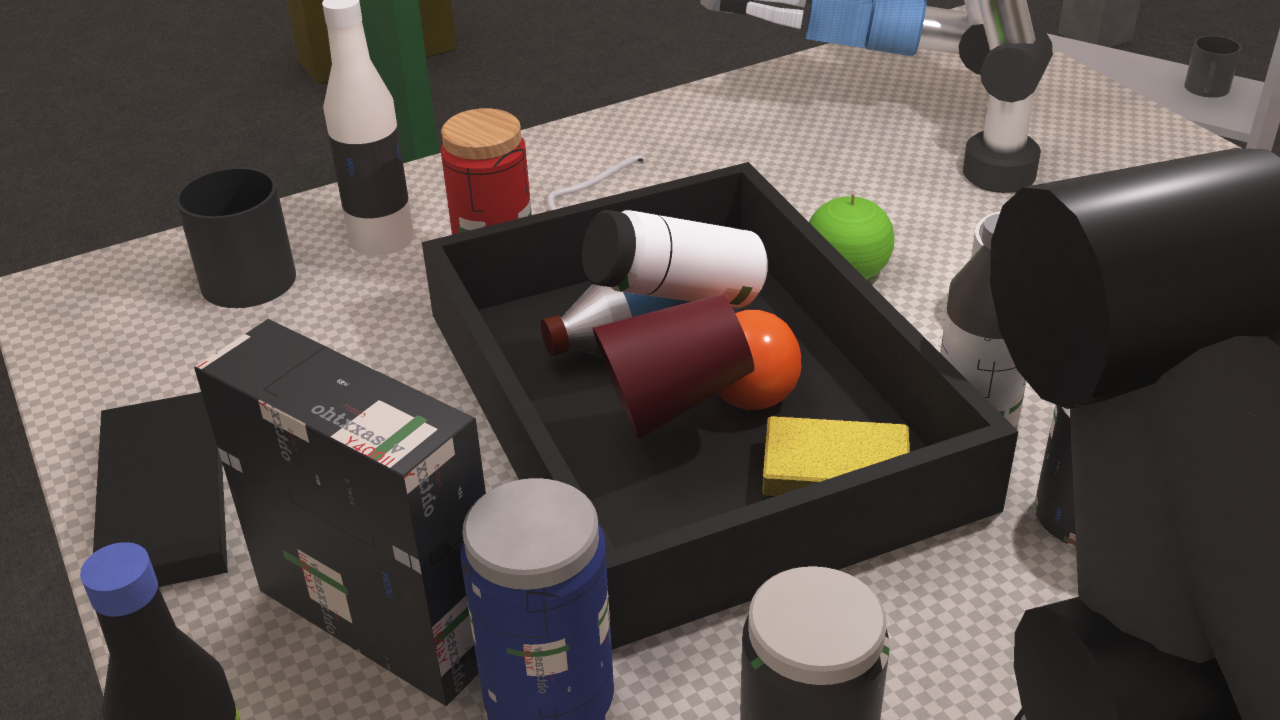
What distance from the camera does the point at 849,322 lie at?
3.489 feet

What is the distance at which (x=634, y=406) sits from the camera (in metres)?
0.919

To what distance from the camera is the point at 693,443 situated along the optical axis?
1.009 metres

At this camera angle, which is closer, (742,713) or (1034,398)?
(742,713)

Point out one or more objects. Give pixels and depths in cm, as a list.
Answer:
- bottle (364, 139): 115.4 cm
- mug (238, 242): 112.9 cm

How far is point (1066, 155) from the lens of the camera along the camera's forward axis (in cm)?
133.5

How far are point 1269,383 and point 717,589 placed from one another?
381 mm

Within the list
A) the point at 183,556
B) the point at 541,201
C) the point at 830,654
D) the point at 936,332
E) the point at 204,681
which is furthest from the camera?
the point at 541,201

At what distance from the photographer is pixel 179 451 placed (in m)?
0.991

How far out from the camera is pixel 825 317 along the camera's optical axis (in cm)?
110.2

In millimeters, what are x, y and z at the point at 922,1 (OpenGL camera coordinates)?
(270, 342, -1285)

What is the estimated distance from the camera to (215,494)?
95.4 cm

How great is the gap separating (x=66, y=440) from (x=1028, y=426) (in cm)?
73.6

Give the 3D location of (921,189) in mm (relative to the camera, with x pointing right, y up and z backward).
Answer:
(270, 164, -1292)

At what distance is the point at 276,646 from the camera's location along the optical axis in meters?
0.870

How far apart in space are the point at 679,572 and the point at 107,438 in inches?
18.04

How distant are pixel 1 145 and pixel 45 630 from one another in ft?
5.037

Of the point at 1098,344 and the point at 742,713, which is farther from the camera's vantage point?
the point at 742,713
